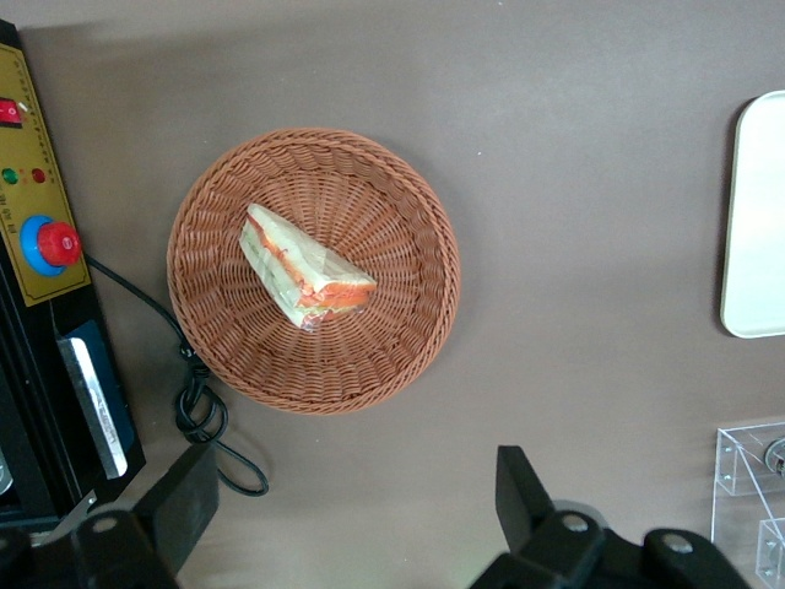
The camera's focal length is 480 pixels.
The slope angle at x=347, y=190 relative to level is 11 degrees.
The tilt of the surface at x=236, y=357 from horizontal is 58 degrees.
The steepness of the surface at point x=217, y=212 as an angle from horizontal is 60 degrees.
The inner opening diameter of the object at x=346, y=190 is 272 millimetres.
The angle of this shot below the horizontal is 76 degrees.
